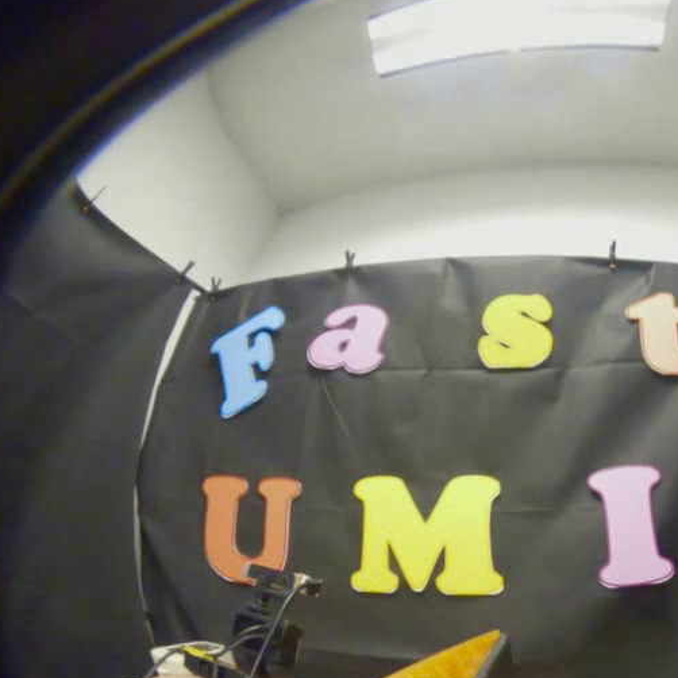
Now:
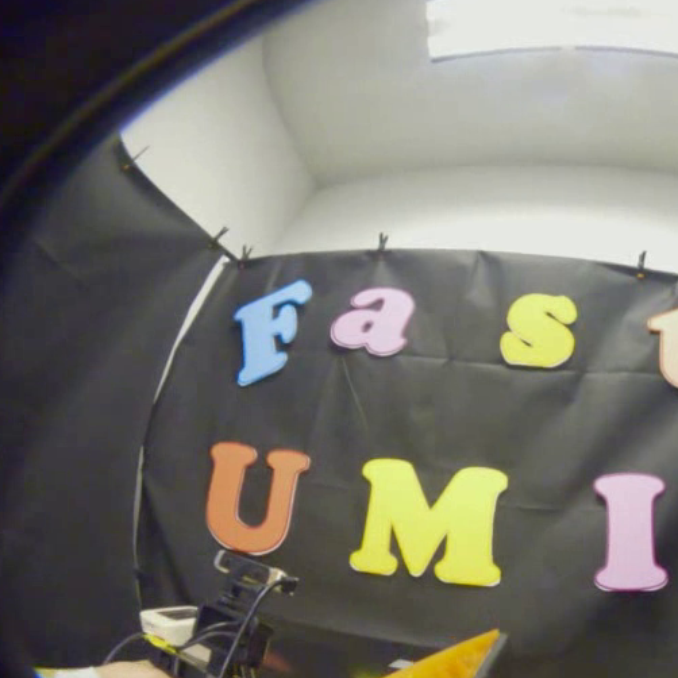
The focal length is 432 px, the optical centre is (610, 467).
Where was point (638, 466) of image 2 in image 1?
[631, 458]
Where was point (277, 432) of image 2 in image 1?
[265, 461]
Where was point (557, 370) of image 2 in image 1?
[538, 369]
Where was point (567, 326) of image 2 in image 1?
[544, 323]
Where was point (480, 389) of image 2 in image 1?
[462, 396]
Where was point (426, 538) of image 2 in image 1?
[424, 551]
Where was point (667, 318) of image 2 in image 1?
[644, 305]
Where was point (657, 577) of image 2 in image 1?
[662, 569]
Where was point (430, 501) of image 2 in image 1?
[424, 514]
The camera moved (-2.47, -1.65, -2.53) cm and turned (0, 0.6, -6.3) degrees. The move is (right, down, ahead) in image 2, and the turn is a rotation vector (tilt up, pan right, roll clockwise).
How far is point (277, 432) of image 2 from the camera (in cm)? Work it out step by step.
Same point in image 1: (265, 461)
Lens distortion: too large to triangulate
Depth: about 79.3 cm
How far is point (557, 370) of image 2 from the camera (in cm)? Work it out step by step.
Same point in image 1: (538, 369)
Lens distortion: too large to triangulate
Depth: about 105.0 cm
